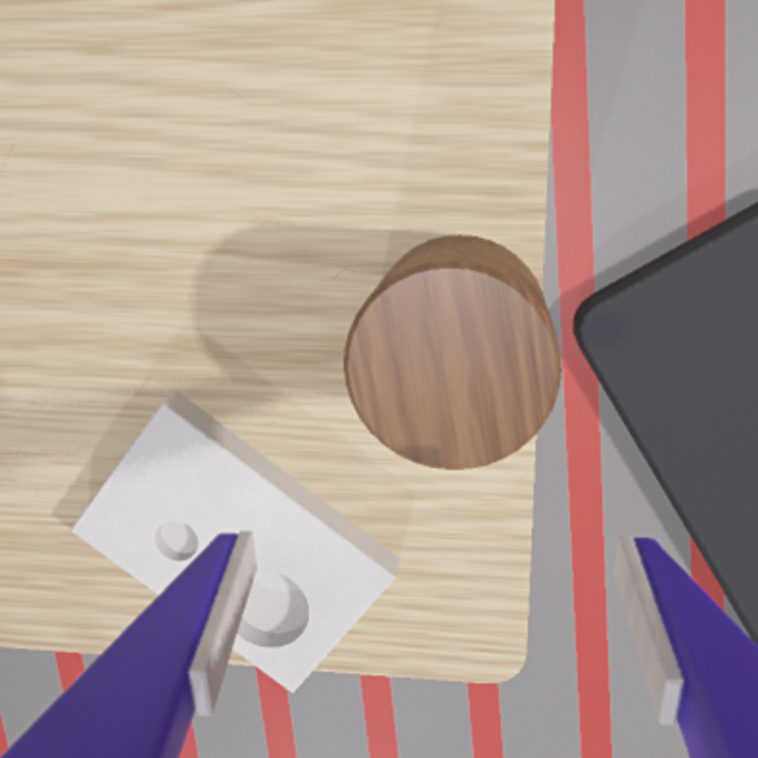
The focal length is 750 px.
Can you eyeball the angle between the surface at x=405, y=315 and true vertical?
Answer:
90 degrees.
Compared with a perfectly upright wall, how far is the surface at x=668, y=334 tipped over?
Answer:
90 degrees.
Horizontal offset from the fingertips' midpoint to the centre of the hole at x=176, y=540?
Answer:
0.09 m.
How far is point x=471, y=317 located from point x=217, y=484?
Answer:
0.10 m.
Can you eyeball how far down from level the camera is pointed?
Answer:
70 degrees.
